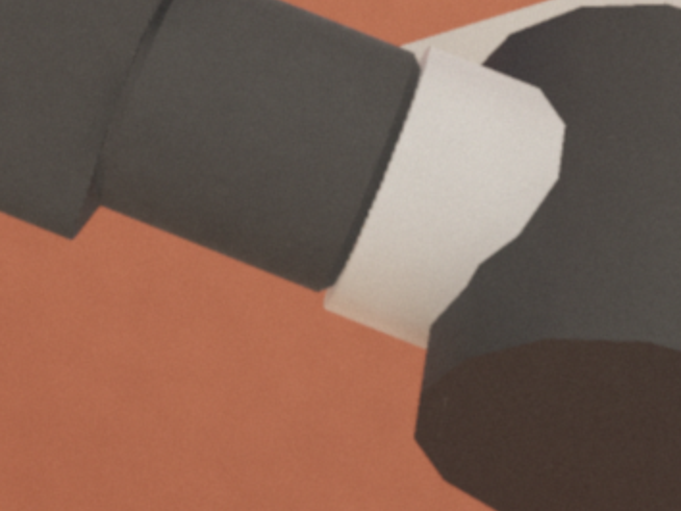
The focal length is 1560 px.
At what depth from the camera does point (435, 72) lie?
0.39 metres

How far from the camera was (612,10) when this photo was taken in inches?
16.19

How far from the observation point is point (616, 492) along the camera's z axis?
0.41 meters

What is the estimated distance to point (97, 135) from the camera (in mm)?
387

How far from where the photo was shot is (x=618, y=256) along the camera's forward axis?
36.3cm
